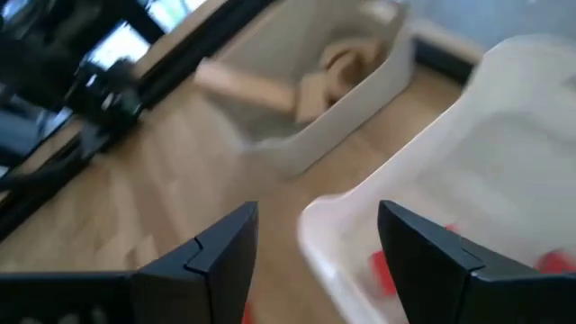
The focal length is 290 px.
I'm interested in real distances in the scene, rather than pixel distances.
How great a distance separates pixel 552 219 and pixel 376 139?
0.487ft

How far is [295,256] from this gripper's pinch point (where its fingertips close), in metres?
0.179

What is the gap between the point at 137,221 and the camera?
0.386 metres

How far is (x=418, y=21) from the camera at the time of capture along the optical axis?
0.327 meters

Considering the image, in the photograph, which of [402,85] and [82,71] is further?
[82,71]

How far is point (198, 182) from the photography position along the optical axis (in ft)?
1.220

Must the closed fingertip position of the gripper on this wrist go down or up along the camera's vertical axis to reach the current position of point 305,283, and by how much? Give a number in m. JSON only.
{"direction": "down", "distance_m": 0.088}

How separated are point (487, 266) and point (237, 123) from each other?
0.323 m

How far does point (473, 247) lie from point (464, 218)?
7.18 inches

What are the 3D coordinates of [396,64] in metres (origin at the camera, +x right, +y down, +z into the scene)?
(0.095, -0.092, 0.271)

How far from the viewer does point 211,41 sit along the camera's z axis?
1.627 ft

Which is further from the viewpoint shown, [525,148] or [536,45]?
[525,148]

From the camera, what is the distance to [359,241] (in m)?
0.252

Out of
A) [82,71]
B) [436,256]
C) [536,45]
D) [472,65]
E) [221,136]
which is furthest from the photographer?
[82,71]

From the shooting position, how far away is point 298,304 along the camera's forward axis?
0.831ft

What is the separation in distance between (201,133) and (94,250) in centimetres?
21.5

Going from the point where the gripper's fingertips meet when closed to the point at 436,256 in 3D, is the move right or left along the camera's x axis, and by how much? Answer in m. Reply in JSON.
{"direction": "right", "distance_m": 0.024}

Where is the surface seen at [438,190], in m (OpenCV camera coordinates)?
(0.121, 0.023, 0.244)

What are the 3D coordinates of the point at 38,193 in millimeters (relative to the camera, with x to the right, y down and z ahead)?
(-441, 53, 498)

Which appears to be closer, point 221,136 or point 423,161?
point 423,161

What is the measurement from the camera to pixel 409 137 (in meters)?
0.281

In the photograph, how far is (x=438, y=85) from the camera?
0.292 meters

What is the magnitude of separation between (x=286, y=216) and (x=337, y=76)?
157 millimetres

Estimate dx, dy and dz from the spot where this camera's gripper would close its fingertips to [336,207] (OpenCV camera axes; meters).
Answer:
(0.020, 0.014, 0.104)

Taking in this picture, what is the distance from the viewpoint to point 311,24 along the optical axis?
362 millimetres

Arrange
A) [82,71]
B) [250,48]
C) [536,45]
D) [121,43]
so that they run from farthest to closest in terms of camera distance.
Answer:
[121,43], [82,71], [250,48], [536,45]

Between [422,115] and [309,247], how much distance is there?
0.599 ft
